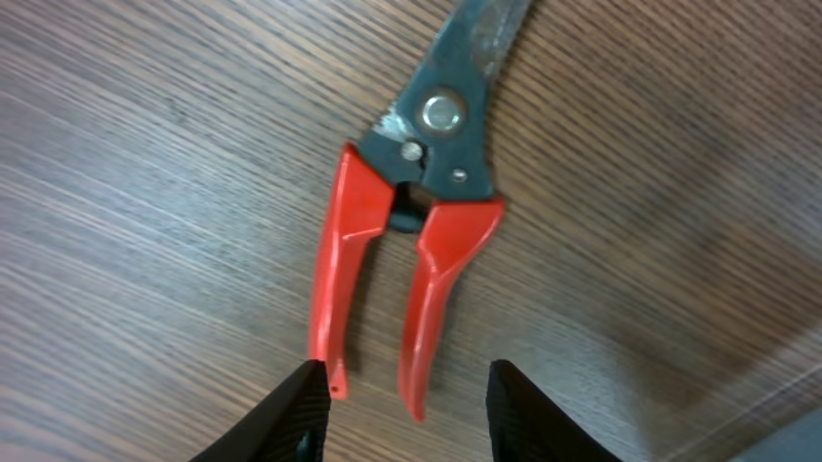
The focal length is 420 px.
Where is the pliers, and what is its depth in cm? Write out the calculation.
Location: (418, 149)
Endpoints: (337, 175), (501, 217)
Apparent size = √((501 − 337)² + (217 − 175)²) = 169 px
Actual size ≈ 5.1 cm
Distance from the camera = focal length × actual size / apparent size = 420 × 5.1 / 169 = 12.7 cm
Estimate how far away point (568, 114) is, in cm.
12.5
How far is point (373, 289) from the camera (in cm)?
15.5
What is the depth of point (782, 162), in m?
0.127
